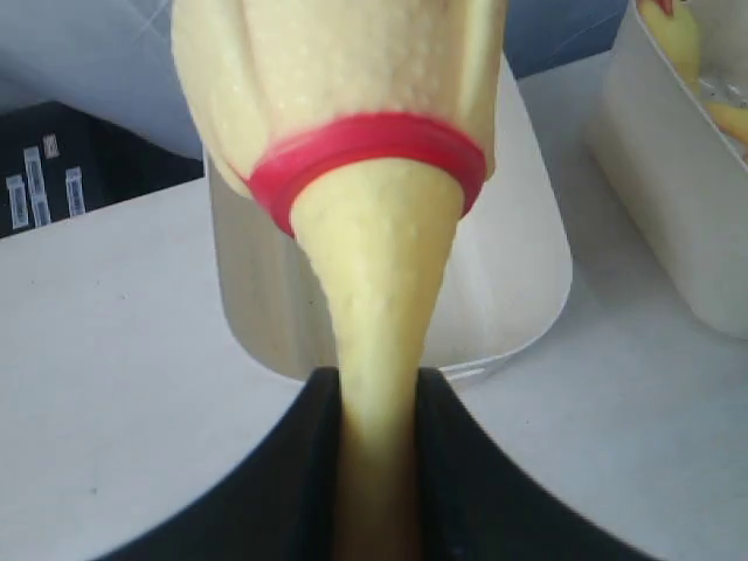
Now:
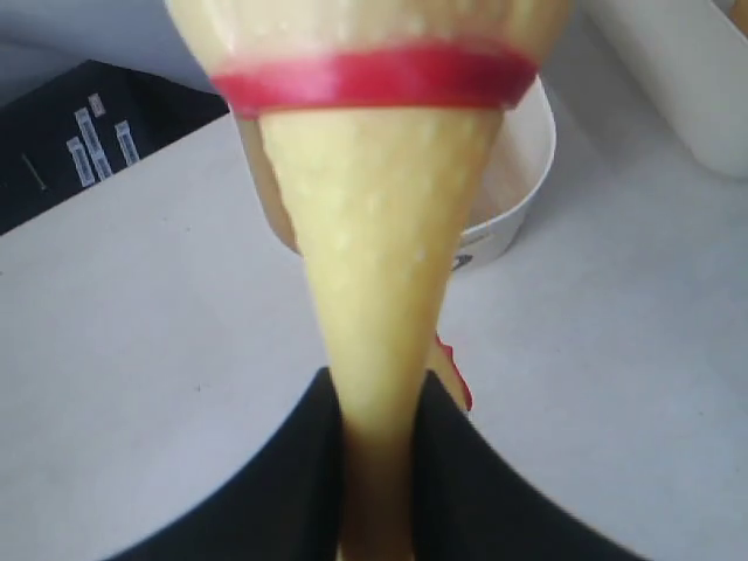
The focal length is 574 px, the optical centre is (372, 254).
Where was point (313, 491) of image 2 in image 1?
on the gripper
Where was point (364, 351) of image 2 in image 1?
moved
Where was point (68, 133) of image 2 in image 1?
[10, 169]
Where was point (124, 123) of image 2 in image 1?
[76, 169]
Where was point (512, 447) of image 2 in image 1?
out of view
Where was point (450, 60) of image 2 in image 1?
moved
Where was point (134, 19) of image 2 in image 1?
[116, 66]
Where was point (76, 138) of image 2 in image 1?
[18, 176]
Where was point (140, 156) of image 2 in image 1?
[88, 207]
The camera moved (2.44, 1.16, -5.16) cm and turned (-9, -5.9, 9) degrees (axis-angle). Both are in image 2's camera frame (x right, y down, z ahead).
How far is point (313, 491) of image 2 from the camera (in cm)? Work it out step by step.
In image 1: it moves with the camera, so can't triangulate
Depth by eye ≈ 7.4 cm
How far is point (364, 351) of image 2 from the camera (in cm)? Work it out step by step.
In image 1: it moved, so can't triangulate
Depth by eye ≈ 8.6 cm
